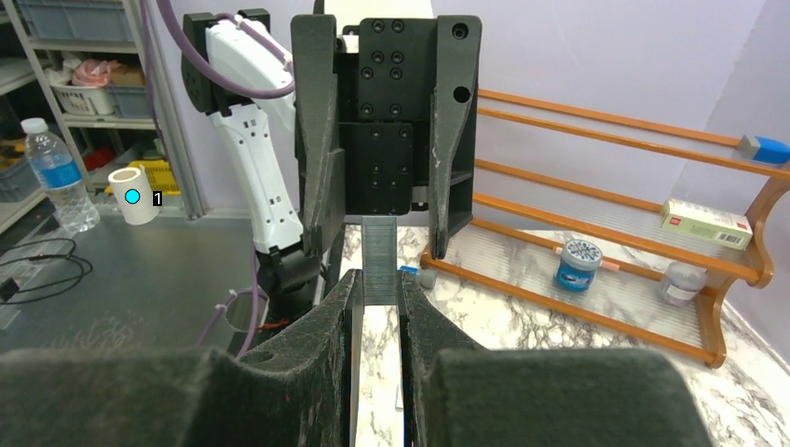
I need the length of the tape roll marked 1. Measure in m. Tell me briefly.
0.116 meters end to end.
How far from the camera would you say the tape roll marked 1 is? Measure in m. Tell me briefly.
Roughly 0.802 meters.
